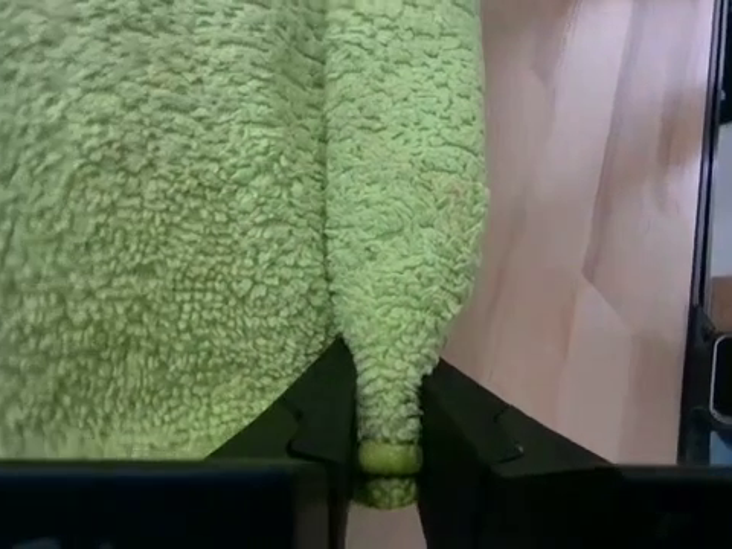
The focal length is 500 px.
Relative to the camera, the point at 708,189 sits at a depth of 25 cm.
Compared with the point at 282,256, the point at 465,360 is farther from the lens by 3 cm.
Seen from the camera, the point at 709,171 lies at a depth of 25 cm.
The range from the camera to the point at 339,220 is 10 cm.
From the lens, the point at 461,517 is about 7 cm away.
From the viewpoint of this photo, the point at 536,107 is 16 cm away.
